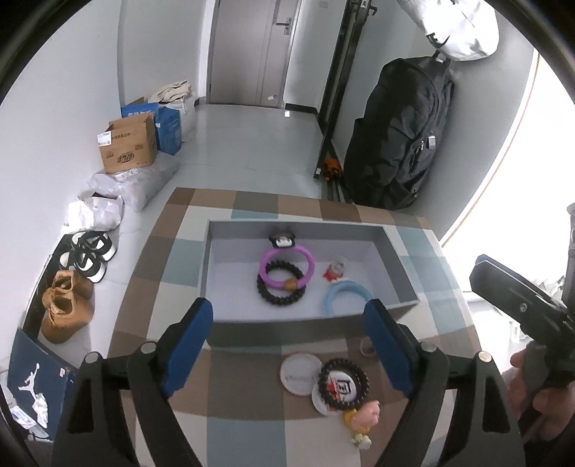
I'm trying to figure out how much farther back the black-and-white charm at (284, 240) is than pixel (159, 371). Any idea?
14.4 cm
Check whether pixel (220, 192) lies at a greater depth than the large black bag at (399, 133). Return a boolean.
false
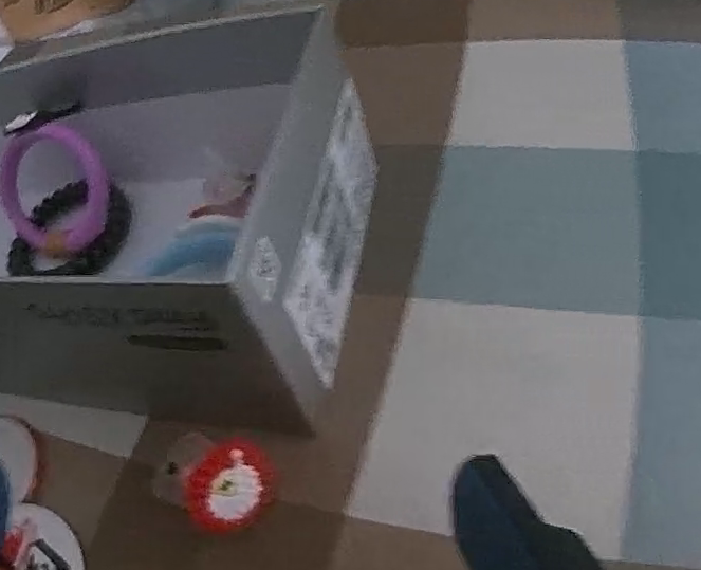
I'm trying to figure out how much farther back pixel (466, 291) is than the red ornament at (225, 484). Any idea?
3.5 cm
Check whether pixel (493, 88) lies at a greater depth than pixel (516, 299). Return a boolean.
true
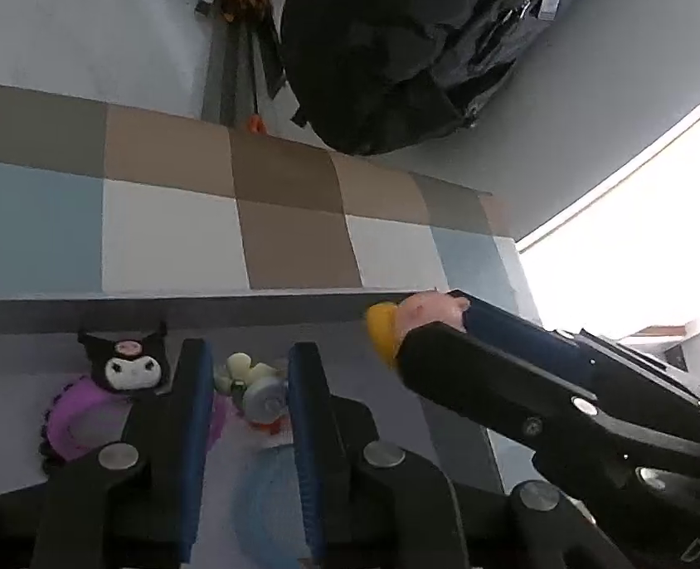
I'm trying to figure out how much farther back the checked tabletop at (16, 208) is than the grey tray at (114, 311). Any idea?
4.3 cm
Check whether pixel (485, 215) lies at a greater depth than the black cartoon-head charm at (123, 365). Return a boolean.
true
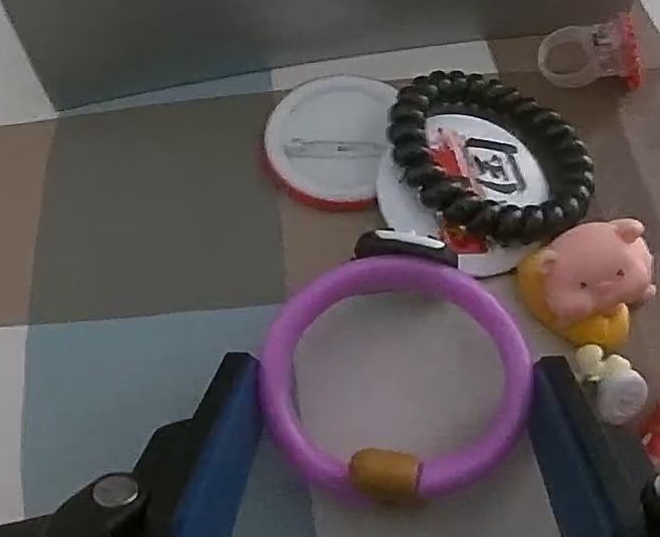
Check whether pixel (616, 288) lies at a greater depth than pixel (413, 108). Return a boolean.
false
